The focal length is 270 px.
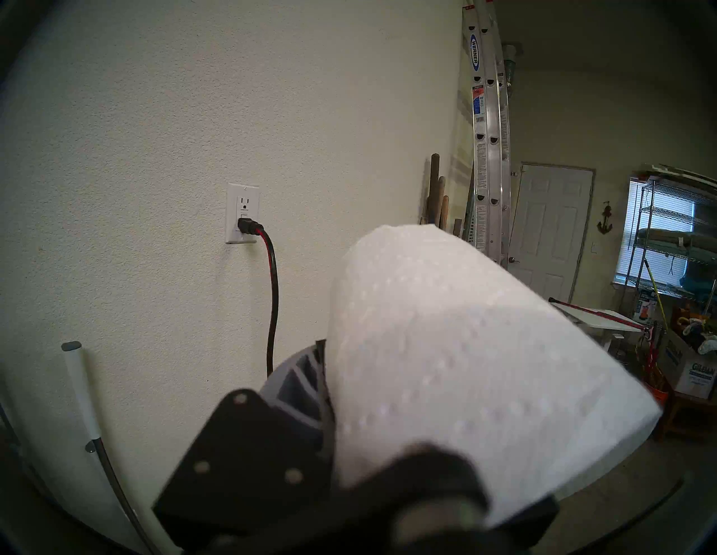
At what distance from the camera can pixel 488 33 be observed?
1.182 meters

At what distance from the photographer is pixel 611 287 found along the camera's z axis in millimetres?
2721

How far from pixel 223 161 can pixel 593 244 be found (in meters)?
3.795

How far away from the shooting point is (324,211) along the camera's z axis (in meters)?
0.706

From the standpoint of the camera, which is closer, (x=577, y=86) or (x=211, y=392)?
(x=211, y=392)

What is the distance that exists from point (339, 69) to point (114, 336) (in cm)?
74.7

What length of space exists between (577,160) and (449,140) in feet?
8.436

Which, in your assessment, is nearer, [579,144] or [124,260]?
[124,260]

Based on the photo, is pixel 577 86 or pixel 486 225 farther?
pixel 577 86

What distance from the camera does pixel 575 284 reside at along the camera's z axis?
2.970 m

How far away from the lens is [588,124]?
255.5cm

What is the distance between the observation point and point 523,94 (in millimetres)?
2894

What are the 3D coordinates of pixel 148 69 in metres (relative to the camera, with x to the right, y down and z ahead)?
(-0.307, -0.303, 0.324)

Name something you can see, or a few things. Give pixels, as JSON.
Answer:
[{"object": "tissue roll", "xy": [457, 348]}]

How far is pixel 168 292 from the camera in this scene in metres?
0.437

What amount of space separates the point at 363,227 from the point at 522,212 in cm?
316.7

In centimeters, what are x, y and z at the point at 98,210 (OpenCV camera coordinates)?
(-36.2, -8.6, 32.5)

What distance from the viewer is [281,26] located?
1.566 ft
